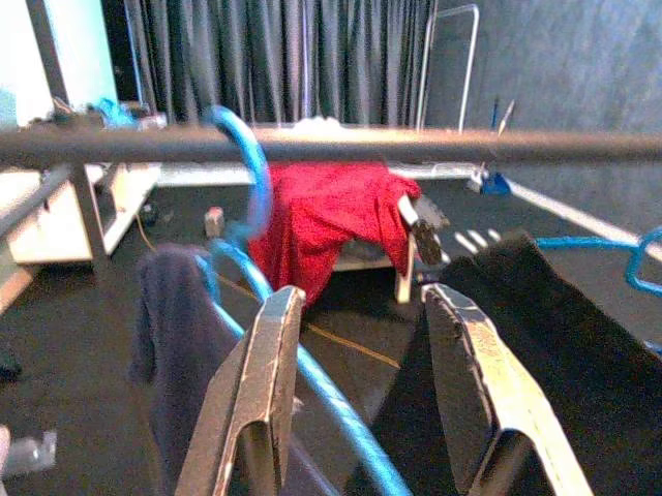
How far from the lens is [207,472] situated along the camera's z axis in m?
0.063

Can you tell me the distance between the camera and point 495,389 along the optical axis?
0.071 m

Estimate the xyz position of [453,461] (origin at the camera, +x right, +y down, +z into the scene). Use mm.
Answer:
(23, 41, 81)

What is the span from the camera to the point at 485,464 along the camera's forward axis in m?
0.070

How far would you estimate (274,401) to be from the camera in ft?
0.232

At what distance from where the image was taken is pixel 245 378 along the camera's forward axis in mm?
74

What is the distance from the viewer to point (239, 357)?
8.0 centimetres

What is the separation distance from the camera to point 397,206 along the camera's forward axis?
128.5 centimetres

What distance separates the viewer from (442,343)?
0.304 feet

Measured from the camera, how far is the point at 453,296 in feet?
0.332

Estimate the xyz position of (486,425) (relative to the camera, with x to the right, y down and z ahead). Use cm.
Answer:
(2.5, 2.9, 6.9)

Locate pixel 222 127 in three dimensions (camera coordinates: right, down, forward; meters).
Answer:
(-0.056, -0.059, 0.208)
